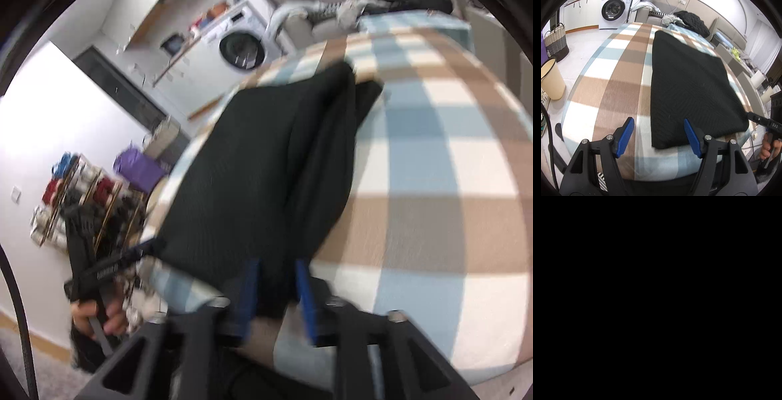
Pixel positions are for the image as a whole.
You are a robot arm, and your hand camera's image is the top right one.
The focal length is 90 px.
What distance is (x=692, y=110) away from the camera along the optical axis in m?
0.17

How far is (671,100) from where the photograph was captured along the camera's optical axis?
175mm

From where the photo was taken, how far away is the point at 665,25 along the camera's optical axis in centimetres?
139.3

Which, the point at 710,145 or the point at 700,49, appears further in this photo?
the point at 700,49

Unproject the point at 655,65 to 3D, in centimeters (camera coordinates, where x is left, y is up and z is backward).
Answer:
(0.8, 7.6, -22.4)

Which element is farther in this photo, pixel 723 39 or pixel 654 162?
pixel 723 39

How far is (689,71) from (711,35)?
304.4 centimetres

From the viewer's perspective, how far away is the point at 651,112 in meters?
0.16

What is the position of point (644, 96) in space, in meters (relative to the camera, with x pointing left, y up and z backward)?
(0.028, -0.001, -0.181)

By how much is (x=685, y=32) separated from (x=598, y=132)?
60.02 inches

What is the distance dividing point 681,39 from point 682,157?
0.58 meters

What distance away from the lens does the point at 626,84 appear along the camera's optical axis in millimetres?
185

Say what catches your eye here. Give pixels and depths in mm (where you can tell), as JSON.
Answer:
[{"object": "woven basket", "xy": [556, 42]}, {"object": "checked tablecloth", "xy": [613, 84], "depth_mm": 176}, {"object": "cream bin", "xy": [551, 79]}, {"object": "washing machine", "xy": [613, 11]}, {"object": "black knit garment", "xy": [688, 84], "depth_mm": 212}]

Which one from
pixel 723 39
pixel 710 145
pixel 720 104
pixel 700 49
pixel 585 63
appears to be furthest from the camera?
pixel 723 39

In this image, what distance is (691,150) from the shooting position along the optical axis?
14.2cm

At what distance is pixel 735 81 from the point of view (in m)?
0.40

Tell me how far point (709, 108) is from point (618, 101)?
0.19 meters

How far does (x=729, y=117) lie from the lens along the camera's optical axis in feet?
0.61
